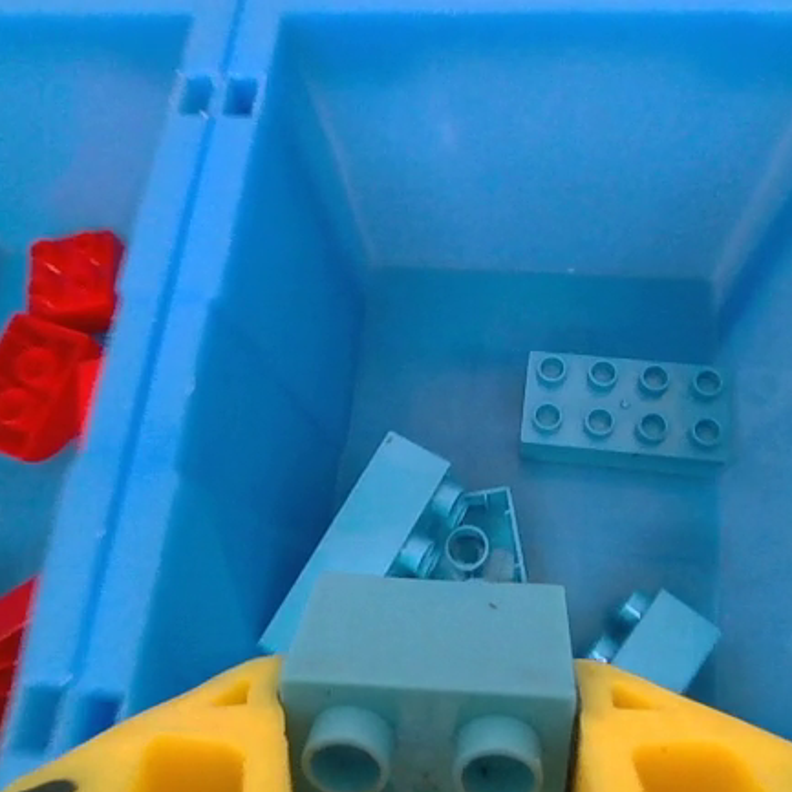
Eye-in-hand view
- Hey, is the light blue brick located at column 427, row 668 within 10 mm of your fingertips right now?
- no
